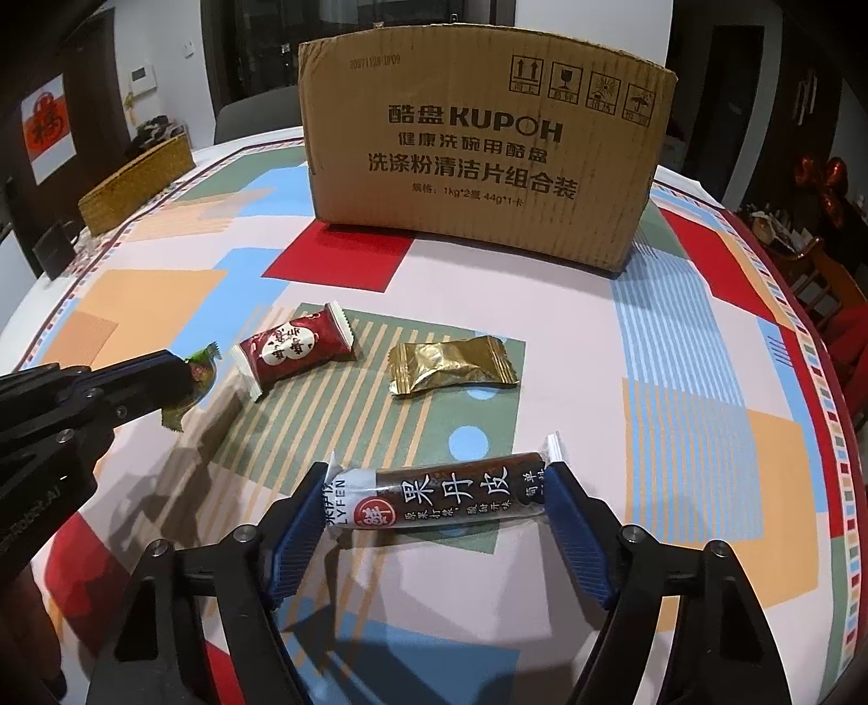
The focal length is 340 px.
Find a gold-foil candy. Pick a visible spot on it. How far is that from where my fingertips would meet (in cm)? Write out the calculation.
Where the fingertips would meet: pixel (441, 465), depth ≈ 12.9 cm
Gold-foil candy: pixel (453, 365), depth ≈ 14.9 cm
Forward = object depth − fingertip depth = 14.9 − 12.9 = 2.0 cm
Right of the fingertips ≈ 0.5 cm
Down from the fingertips ≈ -4.0 cm
Distance = √(forward² + right² + down²) = √(2.0² + 0.5² + (-4.0)²) = 4.5 cm
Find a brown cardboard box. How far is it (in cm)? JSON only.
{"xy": [489, 140], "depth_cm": 15.7}
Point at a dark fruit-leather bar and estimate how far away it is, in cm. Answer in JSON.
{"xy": [445, 497], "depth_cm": 10.4}
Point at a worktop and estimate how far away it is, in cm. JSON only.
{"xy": [163, 303], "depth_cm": 19.4}
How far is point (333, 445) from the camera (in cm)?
13.6
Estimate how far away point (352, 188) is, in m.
0.202
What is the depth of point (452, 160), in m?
0.173
